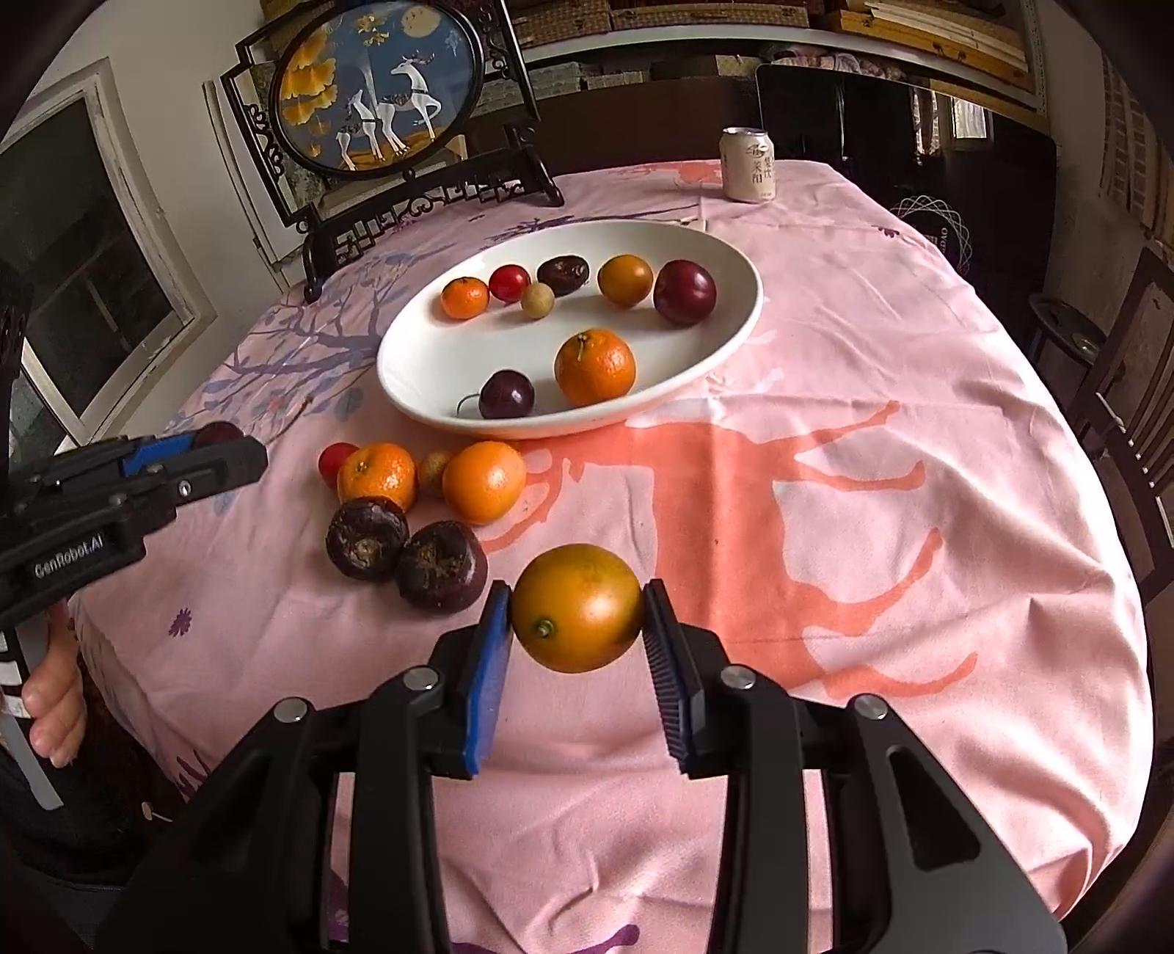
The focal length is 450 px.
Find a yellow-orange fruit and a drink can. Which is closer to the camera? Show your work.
Yellow-orange fruit: pixel (575, 608), depth ≈ 10.5 cm
Drink can: pixel (746, 164), depth ≈ 39.5 cm
Compare the depths: 10.5 < 39.5
Closer: yellow-orange fruit
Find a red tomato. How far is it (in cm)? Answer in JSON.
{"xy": [336, 458], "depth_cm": 23.4}
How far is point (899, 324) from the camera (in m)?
0.24
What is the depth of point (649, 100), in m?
0.87
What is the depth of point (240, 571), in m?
0.23
